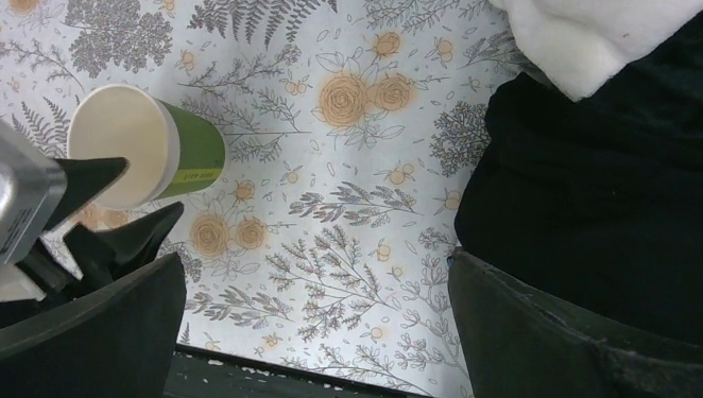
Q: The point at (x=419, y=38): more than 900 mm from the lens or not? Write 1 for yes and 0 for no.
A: 0
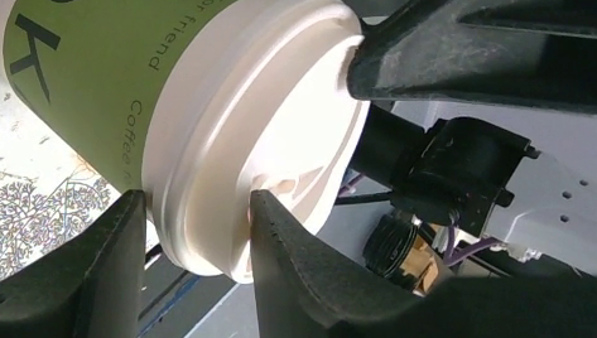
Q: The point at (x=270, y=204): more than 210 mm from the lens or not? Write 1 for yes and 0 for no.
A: 0
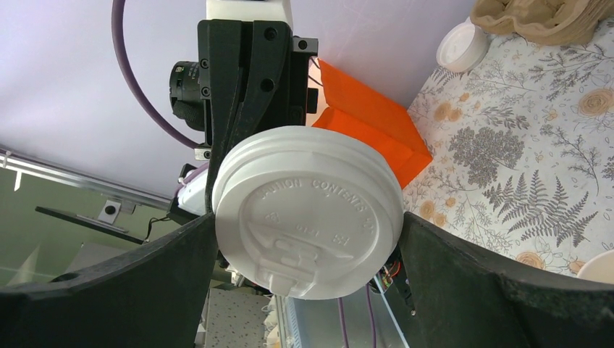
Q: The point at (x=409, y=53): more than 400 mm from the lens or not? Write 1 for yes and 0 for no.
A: 1
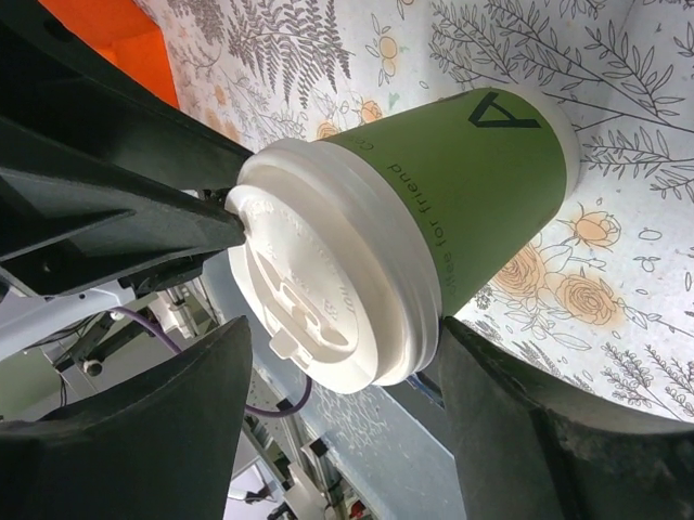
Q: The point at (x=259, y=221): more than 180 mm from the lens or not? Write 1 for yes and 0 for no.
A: 0
